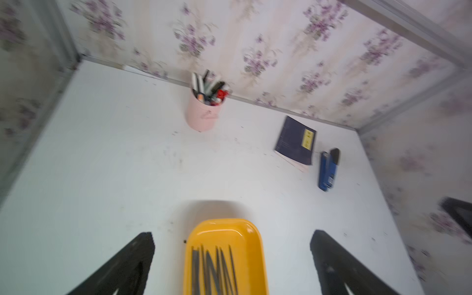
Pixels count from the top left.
The range from the camera to the pink pen cup is 45cm.
Centering the tool tip on the pink pen cup calls for a sideways translation of 8cm to the left.
